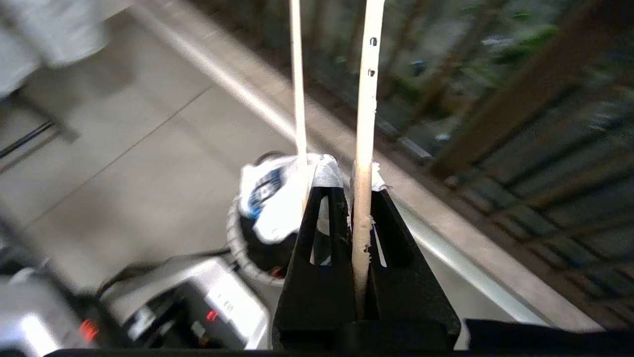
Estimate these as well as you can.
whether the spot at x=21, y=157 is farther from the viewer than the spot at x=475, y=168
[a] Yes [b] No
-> [a]
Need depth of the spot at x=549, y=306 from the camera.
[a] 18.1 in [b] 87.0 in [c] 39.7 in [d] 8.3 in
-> [c]
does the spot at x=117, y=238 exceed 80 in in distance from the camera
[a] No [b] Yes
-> [a]
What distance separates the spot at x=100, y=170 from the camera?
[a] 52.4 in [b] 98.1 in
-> [a]
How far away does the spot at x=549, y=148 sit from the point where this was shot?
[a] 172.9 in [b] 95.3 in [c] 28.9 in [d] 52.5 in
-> [c]
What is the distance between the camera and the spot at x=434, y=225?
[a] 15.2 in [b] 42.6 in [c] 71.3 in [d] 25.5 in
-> [b]
